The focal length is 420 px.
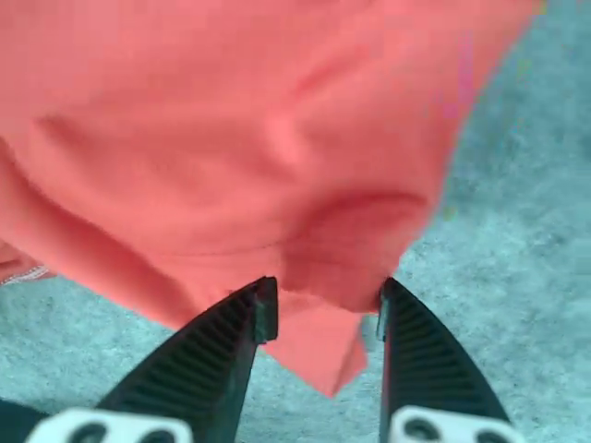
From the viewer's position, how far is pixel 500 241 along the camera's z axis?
15.8cm

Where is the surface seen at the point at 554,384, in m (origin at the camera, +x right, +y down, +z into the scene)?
(0.122, 0.079, 0.203)

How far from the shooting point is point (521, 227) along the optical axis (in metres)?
0.153

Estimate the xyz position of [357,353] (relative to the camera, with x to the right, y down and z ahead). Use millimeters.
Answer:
(26, 63, 200)

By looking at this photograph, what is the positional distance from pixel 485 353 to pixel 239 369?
140mm

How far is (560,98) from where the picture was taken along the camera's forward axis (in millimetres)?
126

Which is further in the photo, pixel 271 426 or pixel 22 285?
pixel 271 426

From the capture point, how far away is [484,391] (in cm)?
8.3

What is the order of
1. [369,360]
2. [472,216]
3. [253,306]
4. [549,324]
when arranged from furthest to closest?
[369,360] → [549,324] → [472,216] → [253,306]

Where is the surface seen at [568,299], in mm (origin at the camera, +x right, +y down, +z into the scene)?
(108, 32, 171)

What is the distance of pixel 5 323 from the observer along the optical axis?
0.207m

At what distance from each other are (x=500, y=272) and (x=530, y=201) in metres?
0.033

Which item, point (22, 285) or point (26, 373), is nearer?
point (22, 285)

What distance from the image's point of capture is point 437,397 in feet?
0.270

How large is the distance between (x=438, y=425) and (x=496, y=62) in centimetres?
9.9

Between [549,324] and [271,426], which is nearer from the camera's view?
[549,324]

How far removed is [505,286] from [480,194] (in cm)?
4.7

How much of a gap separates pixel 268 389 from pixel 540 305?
138 millimetres

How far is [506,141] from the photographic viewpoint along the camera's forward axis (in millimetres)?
135

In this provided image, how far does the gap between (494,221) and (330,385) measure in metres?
0.115

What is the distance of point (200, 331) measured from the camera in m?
0.102

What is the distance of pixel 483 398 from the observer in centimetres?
8.1

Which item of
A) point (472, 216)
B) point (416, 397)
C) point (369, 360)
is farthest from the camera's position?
point (369, 360)
